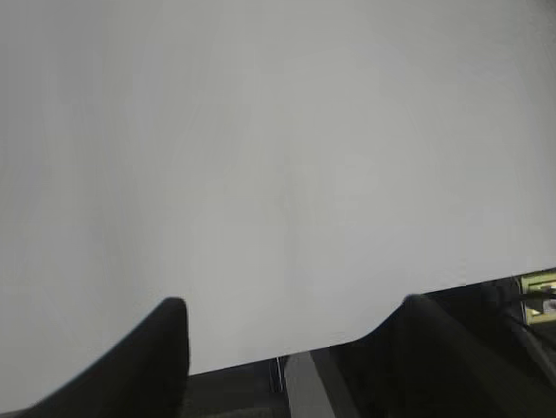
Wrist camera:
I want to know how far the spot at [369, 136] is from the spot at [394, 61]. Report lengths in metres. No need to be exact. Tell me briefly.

Best guess: 0.06 m.

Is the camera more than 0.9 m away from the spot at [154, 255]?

No

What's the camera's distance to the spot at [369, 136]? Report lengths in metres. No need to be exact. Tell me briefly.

Approximately 0.35 m.

